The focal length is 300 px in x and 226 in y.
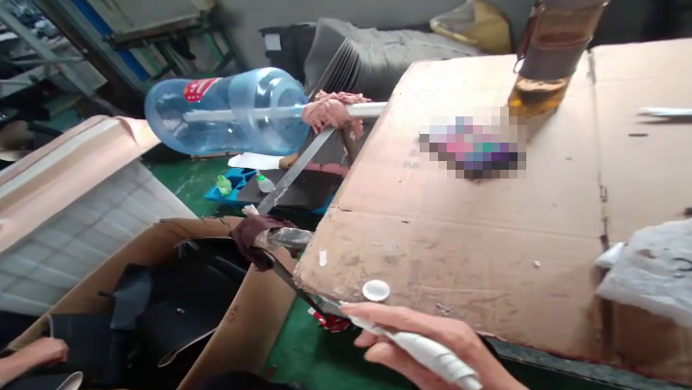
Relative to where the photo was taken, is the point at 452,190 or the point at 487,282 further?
the point at 452,190

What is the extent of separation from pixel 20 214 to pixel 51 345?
521 mm

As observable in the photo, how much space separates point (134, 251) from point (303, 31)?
1495mm

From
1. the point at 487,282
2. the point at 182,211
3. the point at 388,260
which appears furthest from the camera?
the point at 182,211

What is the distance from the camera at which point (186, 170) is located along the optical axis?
1.975 metres

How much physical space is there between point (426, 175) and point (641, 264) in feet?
0.914

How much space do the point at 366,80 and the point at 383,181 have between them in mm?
619

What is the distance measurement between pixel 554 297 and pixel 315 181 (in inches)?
42.29

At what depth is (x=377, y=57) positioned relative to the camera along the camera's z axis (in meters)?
0.980

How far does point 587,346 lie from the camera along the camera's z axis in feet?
0.895

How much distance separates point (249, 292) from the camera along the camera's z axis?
705mm

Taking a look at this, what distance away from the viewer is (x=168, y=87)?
2.611ft

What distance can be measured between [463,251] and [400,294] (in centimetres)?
10.5

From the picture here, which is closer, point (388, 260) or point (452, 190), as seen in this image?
point (388, 260)

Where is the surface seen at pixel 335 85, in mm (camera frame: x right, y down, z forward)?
(-35, -416, 970)

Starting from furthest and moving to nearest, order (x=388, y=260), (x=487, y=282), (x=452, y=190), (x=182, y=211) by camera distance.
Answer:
(x=182, y=211)
(x=452, y=190)
(x=388, y=260)
(x=487, y=282)

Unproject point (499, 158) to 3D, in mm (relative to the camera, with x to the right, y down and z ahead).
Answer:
(225, -66, 480)

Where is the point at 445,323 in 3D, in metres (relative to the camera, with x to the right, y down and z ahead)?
(0.078, 0.132, 0.223)

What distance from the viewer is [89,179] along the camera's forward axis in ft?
2.965

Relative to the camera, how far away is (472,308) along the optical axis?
31.3 cm

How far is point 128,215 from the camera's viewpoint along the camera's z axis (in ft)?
3.299

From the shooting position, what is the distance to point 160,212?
1.092 metres
